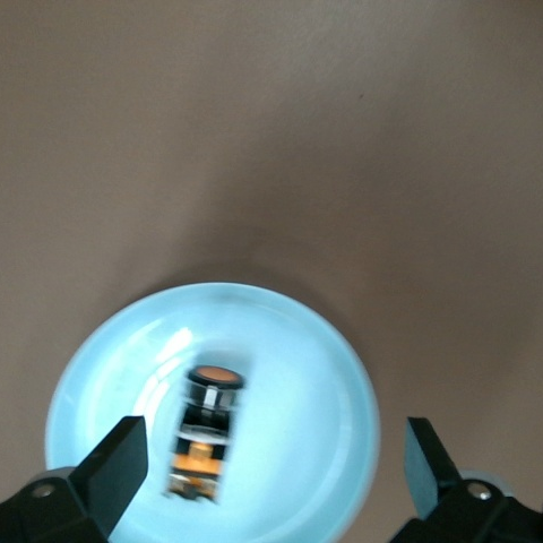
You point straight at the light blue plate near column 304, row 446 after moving 0.010 metres right and 0.052 metres down.
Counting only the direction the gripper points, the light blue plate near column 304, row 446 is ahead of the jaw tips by 0.102 metres.
